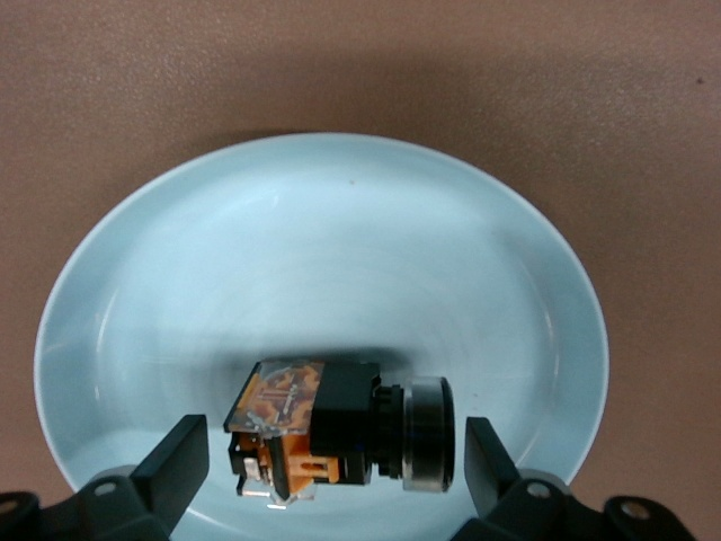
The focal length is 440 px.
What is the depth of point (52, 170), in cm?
12.7
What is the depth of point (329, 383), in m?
0.14
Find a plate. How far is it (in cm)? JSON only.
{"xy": [306, 242], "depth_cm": 13.7}
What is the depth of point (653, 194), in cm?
14.3
